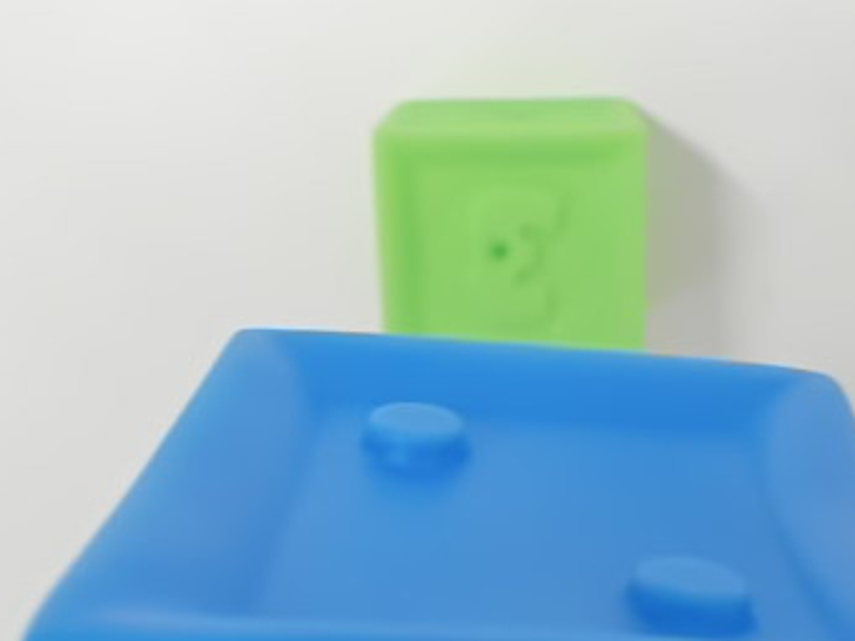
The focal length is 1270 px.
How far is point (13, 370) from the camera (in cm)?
30.8
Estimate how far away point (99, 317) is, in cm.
30.5
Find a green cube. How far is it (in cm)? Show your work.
Position in the image: (511, 199)
Edges: (379, 220), (643, 224)
Size in the image = √((643 - 379)² + (224 - 220)²) = 264 px
Physical size ≈ 5.1 cm
Depth = focal length × physical size / size in the image = 1270 × 5.1 / 264 = 24.5 cm
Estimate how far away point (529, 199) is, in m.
0.247
